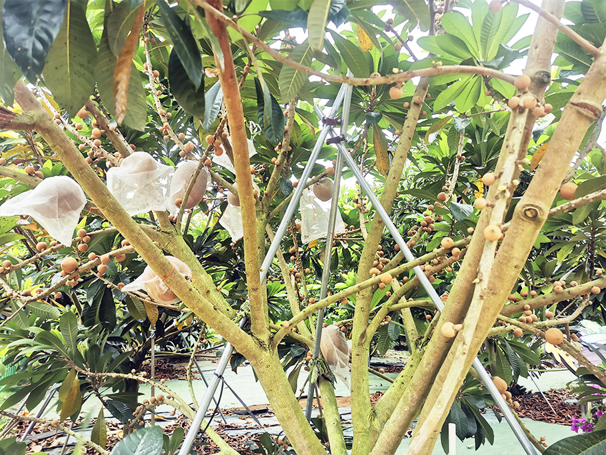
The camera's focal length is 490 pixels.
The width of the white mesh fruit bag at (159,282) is 13 centimeters.
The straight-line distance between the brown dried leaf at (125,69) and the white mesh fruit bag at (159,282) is 80 centimeters.
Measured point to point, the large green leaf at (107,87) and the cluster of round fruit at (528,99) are 82 centimeters apart.
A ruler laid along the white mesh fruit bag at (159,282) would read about 21 centimeters.
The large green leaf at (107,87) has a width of 9 centimeters.
